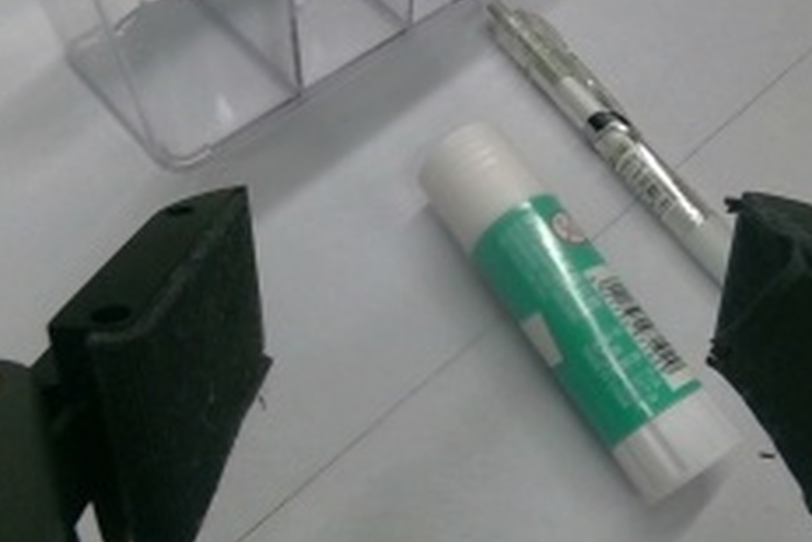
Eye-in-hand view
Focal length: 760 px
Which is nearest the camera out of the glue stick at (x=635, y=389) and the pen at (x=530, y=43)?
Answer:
Closer: the glue stick
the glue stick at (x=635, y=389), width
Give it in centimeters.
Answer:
Approximately 2.3 cm.
